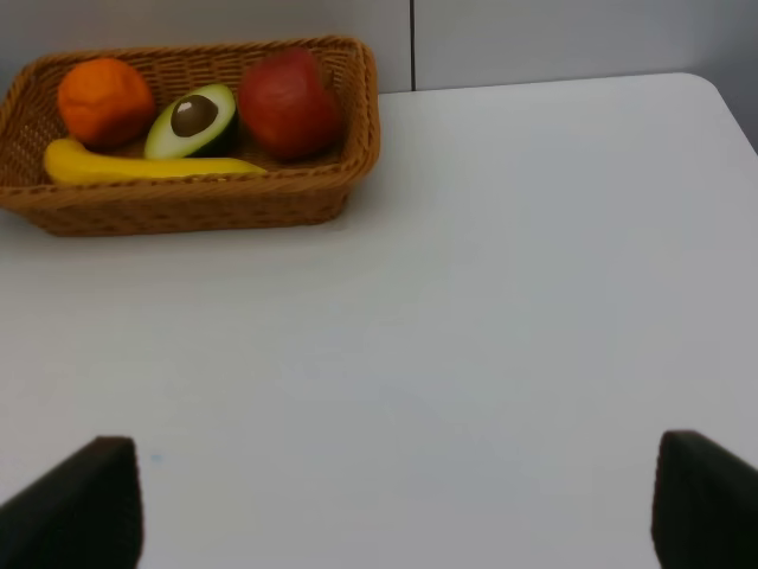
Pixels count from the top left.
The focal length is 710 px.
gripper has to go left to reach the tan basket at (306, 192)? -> yep
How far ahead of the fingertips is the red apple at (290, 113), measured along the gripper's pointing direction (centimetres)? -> 44.4 cm
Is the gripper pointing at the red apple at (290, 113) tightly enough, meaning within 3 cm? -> nope
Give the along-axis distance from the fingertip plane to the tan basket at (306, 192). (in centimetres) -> 37.6 cm
